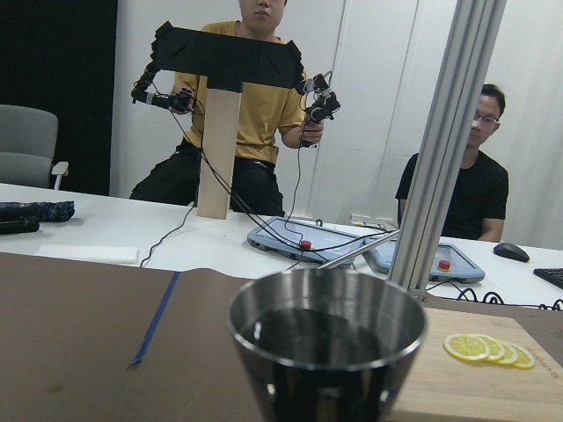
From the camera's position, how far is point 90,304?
571 mm

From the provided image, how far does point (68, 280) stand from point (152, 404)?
295 millimetres

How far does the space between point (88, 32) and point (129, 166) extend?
754 millimetres

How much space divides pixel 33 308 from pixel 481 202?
171.1cm

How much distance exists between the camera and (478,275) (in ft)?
3.533

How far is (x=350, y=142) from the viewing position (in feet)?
8.410

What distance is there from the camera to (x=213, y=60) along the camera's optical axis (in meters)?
1.163

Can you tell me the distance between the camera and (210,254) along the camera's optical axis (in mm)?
1038

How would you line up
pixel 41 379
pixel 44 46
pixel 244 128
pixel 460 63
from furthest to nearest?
pixel 44 46
pixel 244 128
pixel 460 63
pixel 41 379

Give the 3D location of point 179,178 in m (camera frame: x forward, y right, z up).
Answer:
(1.567, -0.391, 0.132)

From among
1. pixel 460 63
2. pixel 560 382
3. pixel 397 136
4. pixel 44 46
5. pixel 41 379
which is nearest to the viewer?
pixel 41 379

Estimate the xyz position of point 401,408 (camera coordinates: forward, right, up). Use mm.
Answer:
(439, 128, -210)

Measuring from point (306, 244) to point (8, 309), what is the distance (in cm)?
67.6

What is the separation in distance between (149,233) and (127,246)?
104 millimetres

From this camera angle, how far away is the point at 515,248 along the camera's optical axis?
134.3 cm

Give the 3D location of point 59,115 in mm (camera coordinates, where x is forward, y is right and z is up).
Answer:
(2223, -1213, 532)

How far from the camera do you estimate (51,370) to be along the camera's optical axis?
0.442 m

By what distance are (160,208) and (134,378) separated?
91.9 cm

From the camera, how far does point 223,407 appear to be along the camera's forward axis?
42.8 centimetres

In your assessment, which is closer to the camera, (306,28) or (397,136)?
(306,28)

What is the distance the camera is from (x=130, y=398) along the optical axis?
0.421 m

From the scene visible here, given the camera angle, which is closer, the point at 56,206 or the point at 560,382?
the point at 560,382

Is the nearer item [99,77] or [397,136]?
[99,77]
